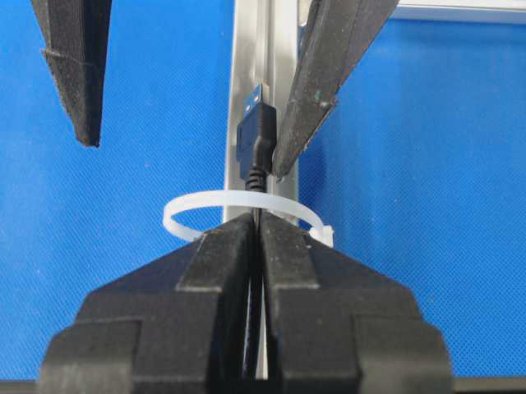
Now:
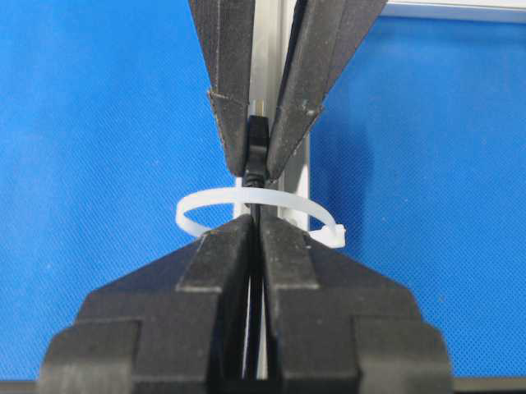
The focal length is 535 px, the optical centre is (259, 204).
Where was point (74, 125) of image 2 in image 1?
[63, 129]
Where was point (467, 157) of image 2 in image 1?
[456, 156]
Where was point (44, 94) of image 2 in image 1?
[33, 99]
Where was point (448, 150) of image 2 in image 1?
[437, 150]
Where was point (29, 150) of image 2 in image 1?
[18, 155]
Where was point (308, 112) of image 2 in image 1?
moved
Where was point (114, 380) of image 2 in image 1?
on the gripper
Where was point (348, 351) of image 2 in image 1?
on the gripper
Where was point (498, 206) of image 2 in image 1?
[487, 205]
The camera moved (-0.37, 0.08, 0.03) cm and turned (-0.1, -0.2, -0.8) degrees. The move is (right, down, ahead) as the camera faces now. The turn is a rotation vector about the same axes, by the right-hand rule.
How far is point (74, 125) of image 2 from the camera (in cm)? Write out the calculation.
Match in image 1: (63, 129)
Lens distortion: small
Corrected for the turn = (63, 129) rotated by (0.1, 0.2, 0.8) degrees = (66, 125)
Disparity in x = 66 - 74 = -8 px, too small to triangulate
Depth by eye ~ 25.4 cm
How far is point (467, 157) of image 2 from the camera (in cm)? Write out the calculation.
Match in image 1: (456, 156)
Lens distortion: small
Corrected for the turn = (456, 156) rotated by (0.1, 0.2, 0.8) degrees = (459, 158)
Disparity in x = 459 - 467 = -8 px, too small to triangulate
Depth by eye ~ 25.1 cm
